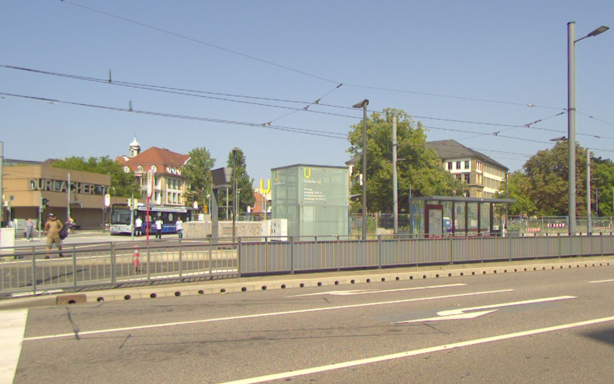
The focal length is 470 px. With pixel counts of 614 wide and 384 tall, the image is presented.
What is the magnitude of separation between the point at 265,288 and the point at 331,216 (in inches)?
658

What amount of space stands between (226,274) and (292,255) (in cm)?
180

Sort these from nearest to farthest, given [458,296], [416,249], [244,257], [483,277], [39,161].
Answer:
[458,296] → [244,257] → [483,277] → [416,249] → [39,161]

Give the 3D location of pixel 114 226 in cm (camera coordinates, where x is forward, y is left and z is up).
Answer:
(4315, 1800, -313)

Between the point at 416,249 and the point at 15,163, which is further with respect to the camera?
the point at 15,163

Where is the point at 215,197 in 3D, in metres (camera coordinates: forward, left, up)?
(21.89, 4.34, -0.25)

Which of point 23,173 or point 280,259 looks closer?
point 280,259

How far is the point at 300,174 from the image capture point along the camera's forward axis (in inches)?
965

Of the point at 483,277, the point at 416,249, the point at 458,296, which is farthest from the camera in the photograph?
the point at 416,249

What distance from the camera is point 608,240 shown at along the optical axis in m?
19.4

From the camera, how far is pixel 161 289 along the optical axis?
31.2 feet

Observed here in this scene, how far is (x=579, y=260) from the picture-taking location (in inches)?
682

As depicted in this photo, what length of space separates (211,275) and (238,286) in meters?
0.81

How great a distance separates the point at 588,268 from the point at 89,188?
203 feet

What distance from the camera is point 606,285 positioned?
398 inches

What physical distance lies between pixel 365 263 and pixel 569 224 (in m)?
9.95

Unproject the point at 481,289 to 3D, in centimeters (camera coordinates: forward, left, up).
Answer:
(965, -363, -195)

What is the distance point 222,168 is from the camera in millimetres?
20416

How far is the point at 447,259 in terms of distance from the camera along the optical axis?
47.9 feet

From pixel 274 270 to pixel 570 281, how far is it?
7.12m

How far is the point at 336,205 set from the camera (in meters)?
26.9

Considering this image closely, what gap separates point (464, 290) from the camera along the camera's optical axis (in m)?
9.54
